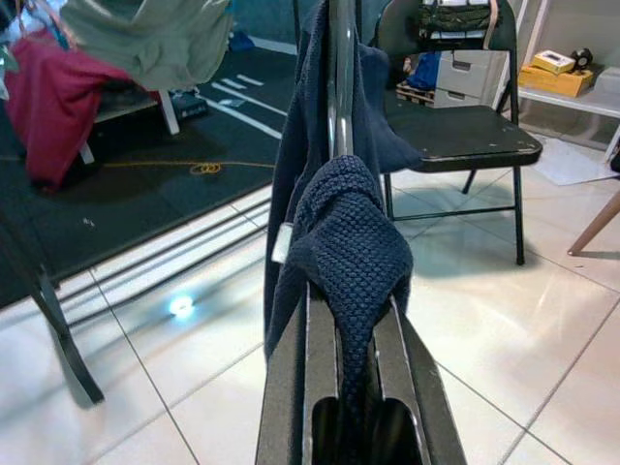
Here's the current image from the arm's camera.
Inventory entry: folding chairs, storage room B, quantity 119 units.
Question: Please report the distance between the lens and the surface at (x=505, y=125). A rough figure will do. Reply in plain English.
Answer: Roughly 108 cm.

Question: The surface at (x=492, y=121): how much farther than the surface at (x=378, y=391)? A rough figure will do. Reply in plain English.
Answer: My estimate is 104 cm.

Question: How far is the spot at (x=352, y=232) from me, looking through this camera? A rough figure will do. Reply in plain English.
Answer: 8 cm.

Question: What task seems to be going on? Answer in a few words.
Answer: Handling fabric on a rack

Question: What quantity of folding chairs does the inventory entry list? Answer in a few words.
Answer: 119 units

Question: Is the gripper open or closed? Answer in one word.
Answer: Closed

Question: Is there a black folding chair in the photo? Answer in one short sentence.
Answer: Yes, there is a black folding chair.

